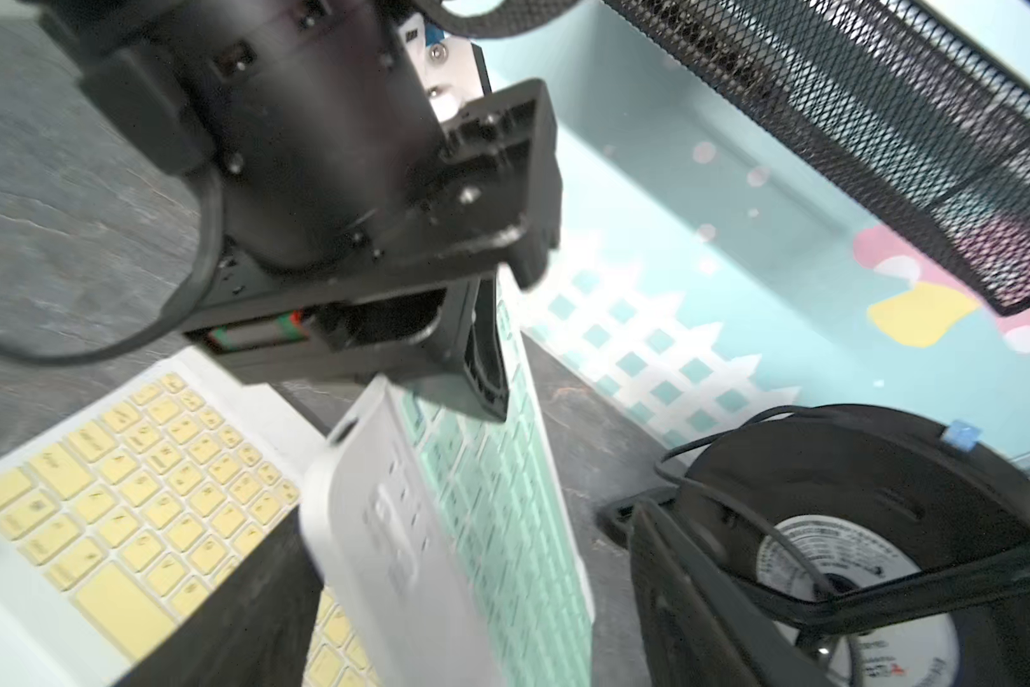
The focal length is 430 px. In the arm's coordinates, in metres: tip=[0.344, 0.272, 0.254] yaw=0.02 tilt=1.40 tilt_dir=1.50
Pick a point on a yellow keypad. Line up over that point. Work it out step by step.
Yellow keypad: at (9, 486)
Where the gripper would land: (432, 577)
Offset right in the image ≈ -0.156 m
Offset up in the image ≈ 0.071 m
Image right, in the arm's axes = (cos(yaw), sin(yaw)) = (cos(0.02), sin(0.02)) = (1.000, 0.020)
Image up, in the arm's axes = (-sin(yaw), cos(yaw)) = (-0.020, 1.000)
Move = offset right × image right + offset up × image up = -0.156 × (1.000, 0.020) + 0.071 × (-0.020, 1.000) = (-0.157, 0.068) m
Goal = tip + move = (0.344, 0.272) + (-0.157, 0.068) = (0.187, 0.340) m
Distance to move = √((-0.157)² + 0.068²) = 0.171 m
Already lined up (within 0.02 m)? 0.171 ≥ 0.02, so no
